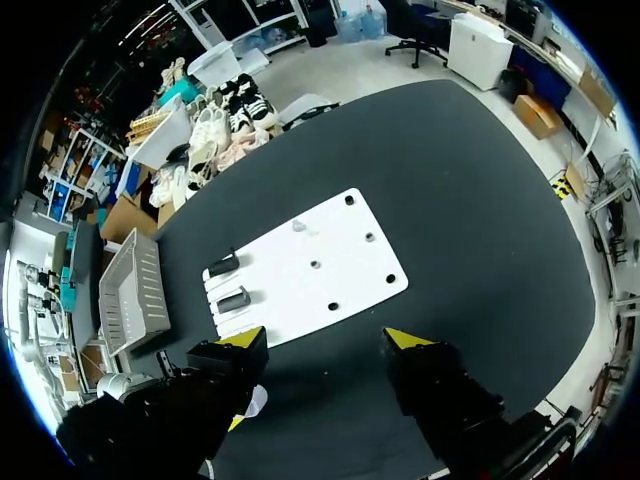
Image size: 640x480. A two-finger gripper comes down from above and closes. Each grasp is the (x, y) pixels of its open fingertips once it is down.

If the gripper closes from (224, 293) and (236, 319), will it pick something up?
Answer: Yes

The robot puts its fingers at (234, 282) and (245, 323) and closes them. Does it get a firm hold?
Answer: Yes

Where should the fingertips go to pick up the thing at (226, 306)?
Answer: [[235, 289], [245, 315]]

